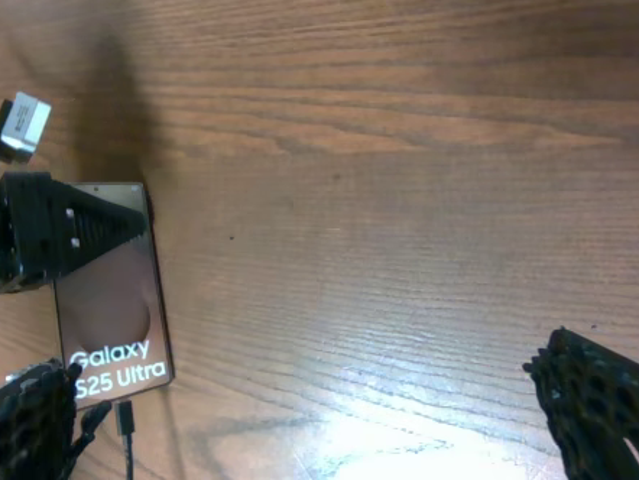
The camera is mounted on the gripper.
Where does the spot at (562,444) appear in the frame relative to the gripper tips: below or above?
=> The spot at (562,444) appears below the gripper tips in the frame.
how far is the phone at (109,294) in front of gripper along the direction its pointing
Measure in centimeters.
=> About 22.8 cm.
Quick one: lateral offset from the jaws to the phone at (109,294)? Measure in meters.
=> Looks like 0.139 m left.
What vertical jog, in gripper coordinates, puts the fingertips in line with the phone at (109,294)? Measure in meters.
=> Move the gripper 0.130 m down.
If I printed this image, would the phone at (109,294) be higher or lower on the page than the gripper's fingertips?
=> The phone at (109,294) is higher in the image.
